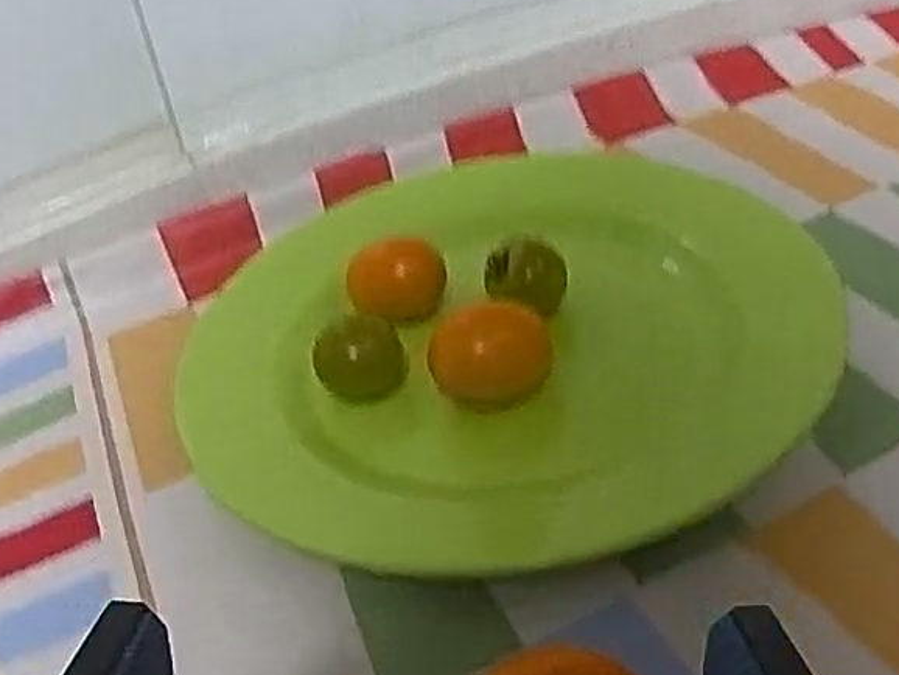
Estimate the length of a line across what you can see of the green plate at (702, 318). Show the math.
Physical size ≈ 21.2 cm
Edges: (177, 413), (845, 317)
Size in the image = √((845 - 177)² + (413 - 317)²) = 675 px
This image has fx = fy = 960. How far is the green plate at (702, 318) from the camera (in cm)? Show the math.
Depth = focal length · physical size / size in the image = 960 · 21.2 / 675 = 30.2 cm
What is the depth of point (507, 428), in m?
0.28
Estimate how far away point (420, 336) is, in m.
0.33
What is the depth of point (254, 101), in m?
0.41
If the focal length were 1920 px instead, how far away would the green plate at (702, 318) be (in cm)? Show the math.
Depth = focal length · physical size / size in the image = 1920 · 21.2 / 675 = 60.3 cm
